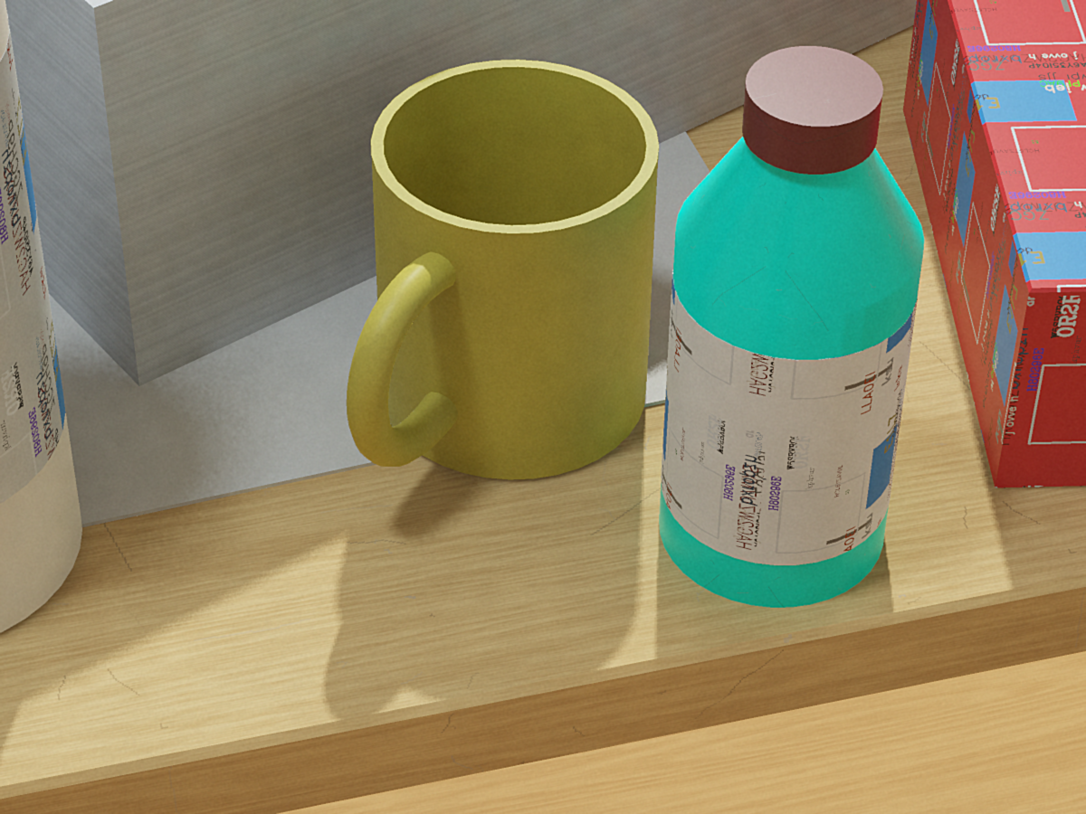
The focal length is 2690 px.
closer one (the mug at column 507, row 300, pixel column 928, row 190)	mug at column 507, row 300
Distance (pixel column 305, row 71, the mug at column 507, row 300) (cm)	8.9
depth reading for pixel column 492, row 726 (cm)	64.3
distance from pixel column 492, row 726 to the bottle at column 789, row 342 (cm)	12.1
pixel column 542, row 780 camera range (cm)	153.1
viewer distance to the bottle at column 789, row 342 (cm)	60.0
